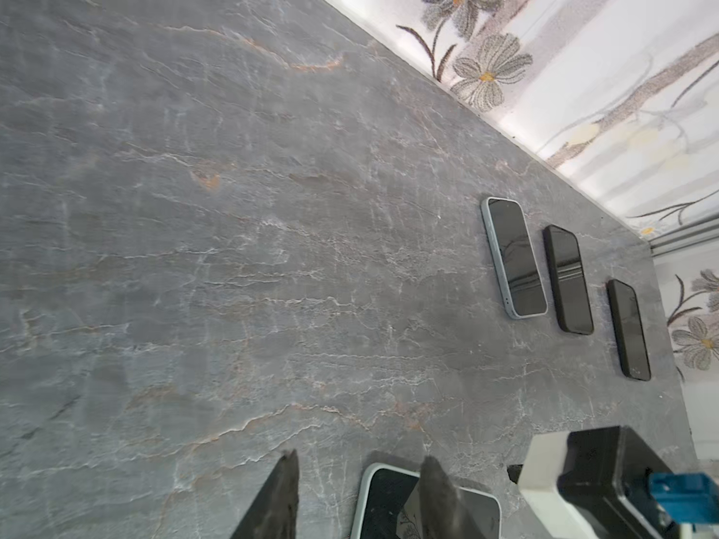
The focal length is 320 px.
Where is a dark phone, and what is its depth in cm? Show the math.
Location: (562, 249)
Edges: (558, 227), (577, 333)
Apparent span = √((577 - 558)² + (333 - 227)²) = 108 px
True span ≈ 14.9 cm
Depth = focal length · true span / apparent span = 320 · 14.9 / 108 = 44.1 cm
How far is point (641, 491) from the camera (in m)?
0.12
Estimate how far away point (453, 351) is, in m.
0.33
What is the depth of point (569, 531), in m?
0.13
